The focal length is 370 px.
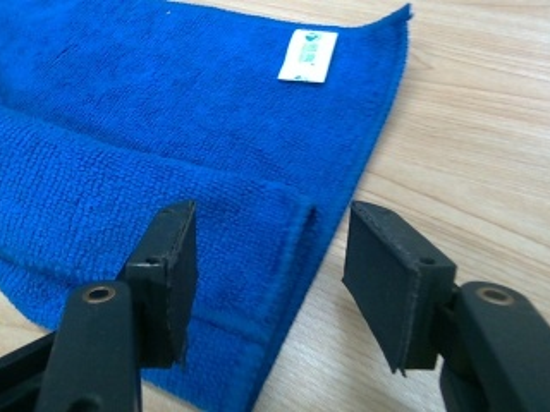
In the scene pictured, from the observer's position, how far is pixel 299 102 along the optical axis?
6.32 inches

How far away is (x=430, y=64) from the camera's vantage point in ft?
0.56

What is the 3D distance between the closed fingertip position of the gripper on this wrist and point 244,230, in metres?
0.007

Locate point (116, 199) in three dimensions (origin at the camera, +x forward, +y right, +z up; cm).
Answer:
(11.2, -4.9, 0.2)

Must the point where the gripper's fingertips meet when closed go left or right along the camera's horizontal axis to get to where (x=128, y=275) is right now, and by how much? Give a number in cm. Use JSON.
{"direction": "left", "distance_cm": 2.6}

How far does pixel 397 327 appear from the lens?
0.250ft

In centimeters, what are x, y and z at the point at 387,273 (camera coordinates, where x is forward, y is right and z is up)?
(8.0, 2.3, -1.4)

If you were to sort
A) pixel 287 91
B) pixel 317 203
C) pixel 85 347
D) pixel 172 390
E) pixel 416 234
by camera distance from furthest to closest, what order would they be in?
pixel 287 91, pixel 317 203, pixel 172 390, pixel 416 234, pixel 85 347

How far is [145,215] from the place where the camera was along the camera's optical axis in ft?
0.36

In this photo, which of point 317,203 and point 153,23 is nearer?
point 317,203

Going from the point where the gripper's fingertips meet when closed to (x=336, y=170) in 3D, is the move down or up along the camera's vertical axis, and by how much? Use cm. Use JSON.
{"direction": "up", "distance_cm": 2.0}

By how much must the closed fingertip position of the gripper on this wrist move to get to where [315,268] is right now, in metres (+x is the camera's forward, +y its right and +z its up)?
(0.013, 0.015, -0.014)

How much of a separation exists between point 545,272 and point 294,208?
0.08 m

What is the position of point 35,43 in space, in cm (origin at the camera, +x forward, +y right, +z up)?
(19.1, -13.1, 8.9)

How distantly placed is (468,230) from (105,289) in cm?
11.7

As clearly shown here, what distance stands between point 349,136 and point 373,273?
7.7 centimetres

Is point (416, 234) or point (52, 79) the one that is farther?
point (52, 79)

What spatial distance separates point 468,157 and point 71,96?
17.4cm

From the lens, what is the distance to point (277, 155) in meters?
0.15

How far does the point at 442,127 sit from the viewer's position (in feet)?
0.50

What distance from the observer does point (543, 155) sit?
0.475 feet

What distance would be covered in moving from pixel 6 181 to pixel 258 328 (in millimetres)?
102

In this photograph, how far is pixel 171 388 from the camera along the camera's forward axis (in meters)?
0.10

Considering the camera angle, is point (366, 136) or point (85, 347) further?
point (366, 136)

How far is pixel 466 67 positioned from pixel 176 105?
128 mm

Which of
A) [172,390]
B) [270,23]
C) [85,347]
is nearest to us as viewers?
[85,347]

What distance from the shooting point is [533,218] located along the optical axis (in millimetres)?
133
